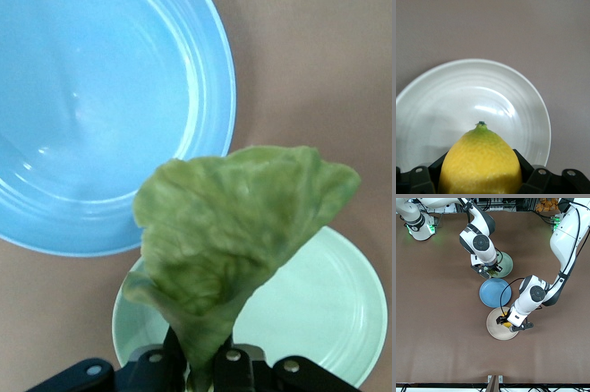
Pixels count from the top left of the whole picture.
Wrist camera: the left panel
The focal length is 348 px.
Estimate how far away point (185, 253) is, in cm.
12.2
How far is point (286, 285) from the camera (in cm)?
25.6
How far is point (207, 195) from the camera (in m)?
0.12
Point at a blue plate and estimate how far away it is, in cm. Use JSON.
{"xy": [72, 110], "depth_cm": 21.7}
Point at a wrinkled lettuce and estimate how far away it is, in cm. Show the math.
Position in the image: (233, 235)
Edge pixels: (138, 192), (265, 282)
Size in the image = sqrt((265 - 138)**2 + (282 - 192)**2) = 156 px
Real size ~ 5.6 cm
Depth = focal length * real size / size in the image = 348 * 5.6 / 156 = 12.5 cm
